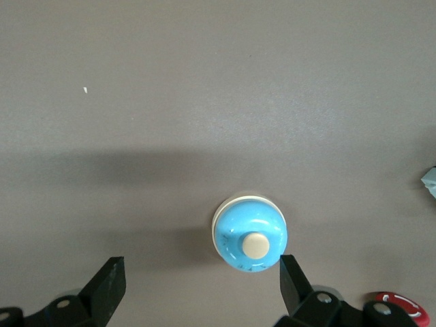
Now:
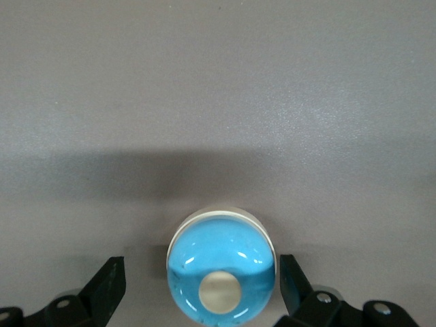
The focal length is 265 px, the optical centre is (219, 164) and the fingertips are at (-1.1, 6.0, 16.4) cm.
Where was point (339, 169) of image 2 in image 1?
[328, 168]
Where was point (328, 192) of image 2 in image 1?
[320, 184]
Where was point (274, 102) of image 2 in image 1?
[279, 117]
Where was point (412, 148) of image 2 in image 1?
[376, 154]
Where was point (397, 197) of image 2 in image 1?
[365, 187]
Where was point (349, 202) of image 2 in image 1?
[335, 191]
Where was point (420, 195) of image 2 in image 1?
[380, 186]
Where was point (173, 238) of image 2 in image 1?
[216, 216]
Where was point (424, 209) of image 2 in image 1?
[382, 195]
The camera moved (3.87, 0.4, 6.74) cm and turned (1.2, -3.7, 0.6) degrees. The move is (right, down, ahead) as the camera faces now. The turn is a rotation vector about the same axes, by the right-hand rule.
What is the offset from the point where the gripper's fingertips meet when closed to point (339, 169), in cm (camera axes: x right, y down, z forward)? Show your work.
In image 1: (328, 168)
Lens distortion: small
Corrected for the turn = (328, 168) rotated by (-1.2, 3.7, -0.6) degrees = (349, 172)
Disparity in x = 349 − 339 = 10 px
Pixels from centre = 349 − 219 = 130 px
Depth = (focal length × move right − pixels from centre × move ahead) / disparity = (265 × 3.87 − 130 × 6.74) / 10 = (1025.55 − 876.2) / 10 = 149.35 / 10 = 14.9 cm
Right of the camera = (x − centre x) × depth / focal length = (339 − 219) × 14.9 / 265 = 6.7 cm
Down from the camera = (y − centre y) × depth / focal length = (169 − 164) × 14.9 / 265 = 0.3 cm
From the fingertips = (right, down, depth) − fingertips = (6.7, 0.3, 14.9) − (-1.1, 6.0, 16.4) = (7.8, -5.7, -1.5) cm
Between the fingers? no
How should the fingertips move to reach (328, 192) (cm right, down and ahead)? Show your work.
In image 1: (320, 184)
Lens distortion: small
Corrected for the turn = (320, 184) rotated by (-1.2, 3.7, -0.6) degrees = (341, 189)
Disparity in x = 341 − 328 = 13 px
Pixels from centre = 341 − 219 = 122 px
Depth = (focal length × move right − pixels from centre × move ahead) / disparity = (265 × 3.87 − 122 × 6.74) / 13 = (1025.55 − 822.28) / 13 = 203.27 / 13 = 15.6 cm
Right of the camera = (x − centre x) × depth / focal length = (328 − 219) × 15.6 / 265 = 6.4 cm
Down from the camera = (y − centre y) × depth / focal length = (192 − 164) × 15.6 / 265 = 1.6 cm
From the fingertips = (right, down, depth) − fingertips = (6.4, 1.6, 15.6) − (-1.1, 6.0, 16.4) = (7.5, -4.4, -0.8) cm
Between the fingers? no
